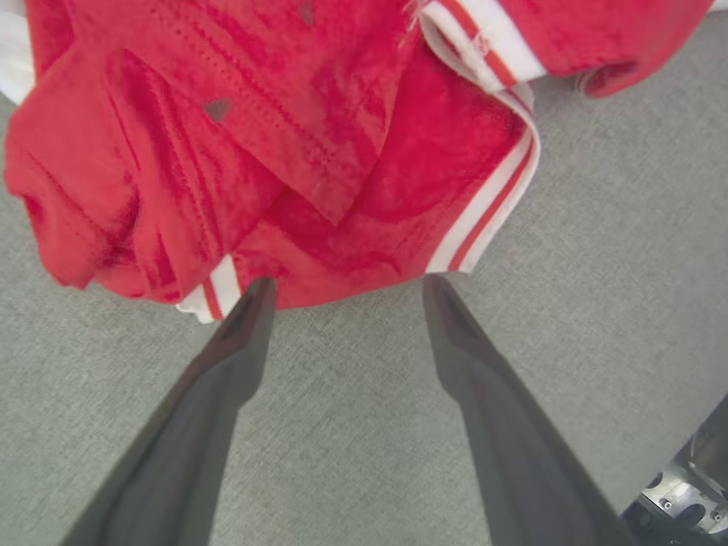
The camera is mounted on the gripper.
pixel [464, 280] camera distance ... 14.9 cm
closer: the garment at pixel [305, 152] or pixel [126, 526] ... Pixel [126, 526]
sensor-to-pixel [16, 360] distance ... 14.9 cm
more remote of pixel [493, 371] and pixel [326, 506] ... Pixel [326, 506]
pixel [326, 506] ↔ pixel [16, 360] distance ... 14.3 cm
